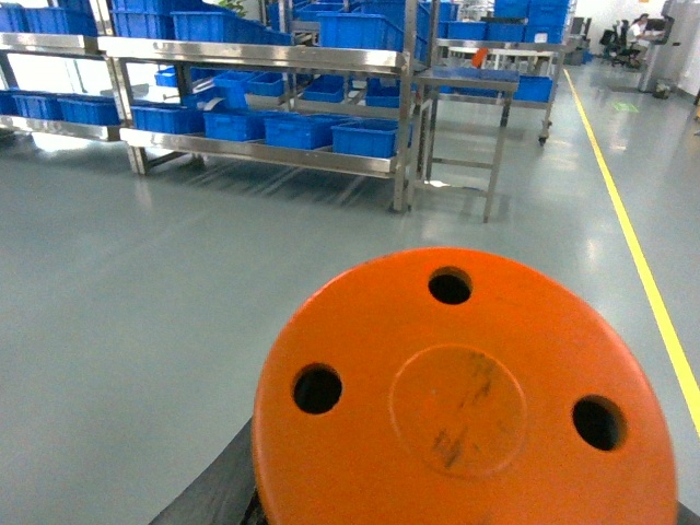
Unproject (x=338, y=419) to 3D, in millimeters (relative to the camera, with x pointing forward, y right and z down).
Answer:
(74, -3, 25)

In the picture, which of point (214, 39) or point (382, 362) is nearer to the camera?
point (382, 362)

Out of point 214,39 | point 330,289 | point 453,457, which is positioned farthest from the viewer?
point 214,39

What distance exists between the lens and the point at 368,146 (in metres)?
2.429

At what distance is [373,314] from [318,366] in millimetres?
14

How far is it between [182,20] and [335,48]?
92.8 centimetres

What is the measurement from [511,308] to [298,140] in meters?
2.643

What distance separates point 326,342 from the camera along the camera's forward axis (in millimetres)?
81

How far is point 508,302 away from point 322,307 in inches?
1.41

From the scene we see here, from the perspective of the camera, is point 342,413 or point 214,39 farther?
point 214,39

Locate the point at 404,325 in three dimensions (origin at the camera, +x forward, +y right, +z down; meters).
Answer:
(0.082, 0.009, 0.010)

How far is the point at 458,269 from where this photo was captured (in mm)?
89

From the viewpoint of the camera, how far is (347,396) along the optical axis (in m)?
0.076

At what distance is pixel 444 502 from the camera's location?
65 mm

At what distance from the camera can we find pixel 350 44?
85.39 inches

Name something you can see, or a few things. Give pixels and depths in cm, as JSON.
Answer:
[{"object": "orange cap", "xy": [464, 399], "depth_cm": 7.3}]

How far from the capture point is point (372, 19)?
2089 millimetres

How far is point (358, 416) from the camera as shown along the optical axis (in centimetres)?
7.4
